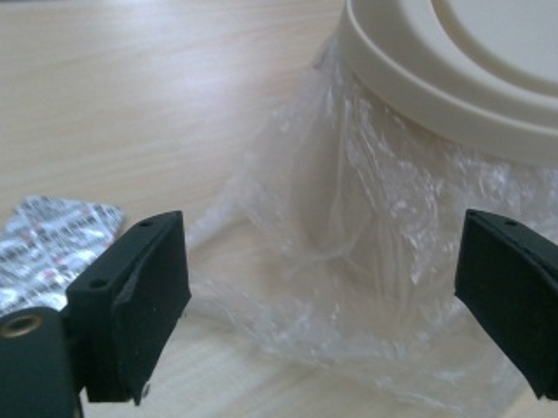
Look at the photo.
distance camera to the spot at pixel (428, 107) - 12.8 centimeters
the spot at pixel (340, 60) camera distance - 15.8 centimeters
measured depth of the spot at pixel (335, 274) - 16.5 centimeters
